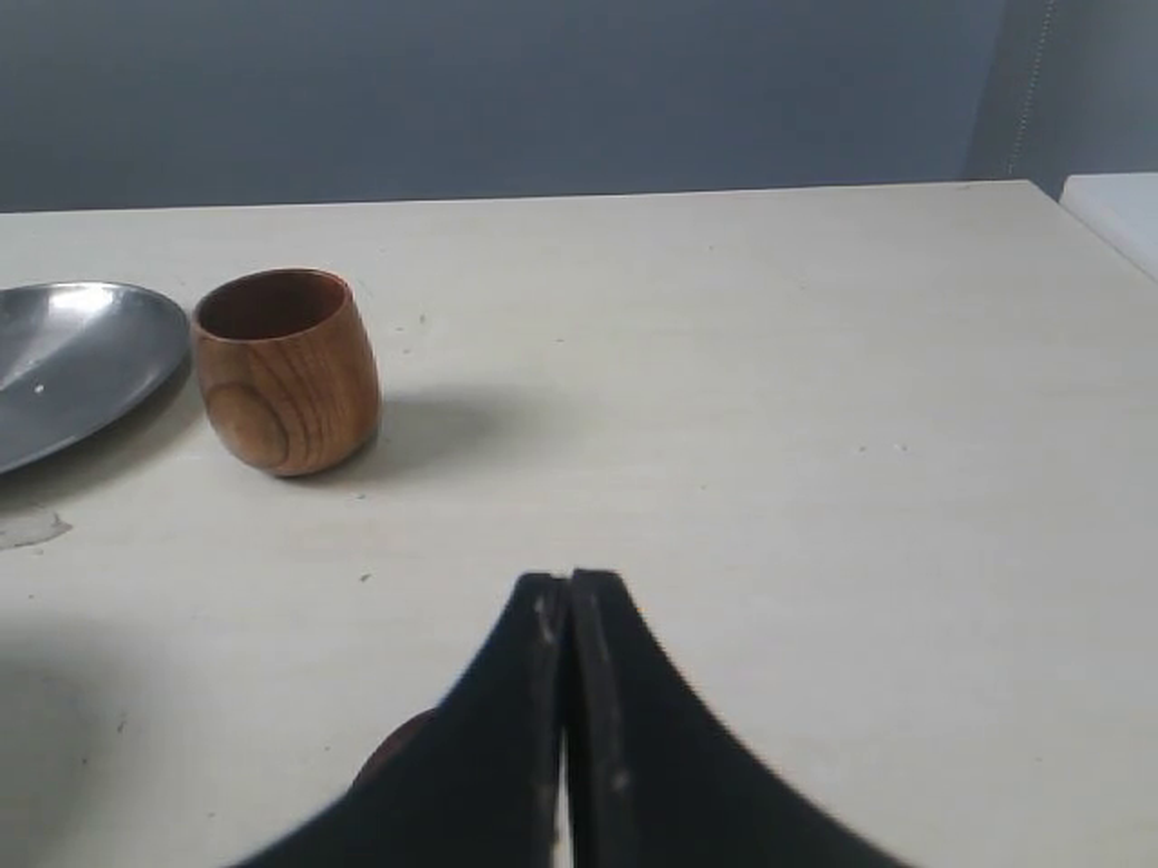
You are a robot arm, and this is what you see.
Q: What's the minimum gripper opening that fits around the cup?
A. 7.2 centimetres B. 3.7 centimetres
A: A. 7.2 centimetres
